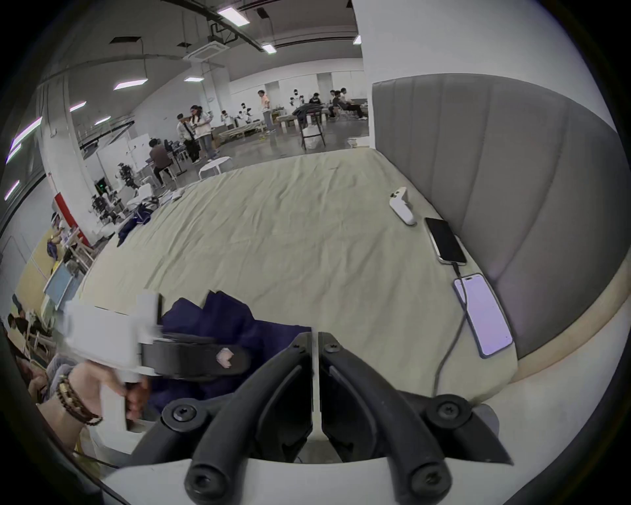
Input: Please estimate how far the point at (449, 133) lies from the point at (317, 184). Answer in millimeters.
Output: 462
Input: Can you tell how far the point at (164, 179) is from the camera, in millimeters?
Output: 3210
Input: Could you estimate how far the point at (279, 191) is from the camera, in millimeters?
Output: 653
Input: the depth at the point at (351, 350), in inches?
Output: 9.9
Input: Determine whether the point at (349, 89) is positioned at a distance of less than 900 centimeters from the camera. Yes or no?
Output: Yes.
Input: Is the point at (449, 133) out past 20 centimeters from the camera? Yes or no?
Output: Yes.
